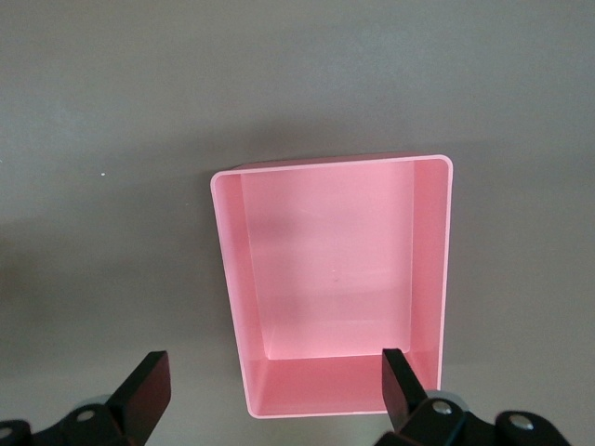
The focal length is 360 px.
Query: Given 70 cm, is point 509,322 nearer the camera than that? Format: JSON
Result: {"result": true}
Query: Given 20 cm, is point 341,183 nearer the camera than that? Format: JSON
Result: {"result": false}
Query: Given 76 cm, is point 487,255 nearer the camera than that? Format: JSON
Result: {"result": true}
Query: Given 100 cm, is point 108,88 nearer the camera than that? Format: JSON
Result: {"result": true}
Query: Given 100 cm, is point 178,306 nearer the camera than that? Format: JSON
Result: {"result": true}
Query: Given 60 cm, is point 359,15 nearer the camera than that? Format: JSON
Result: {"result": true}
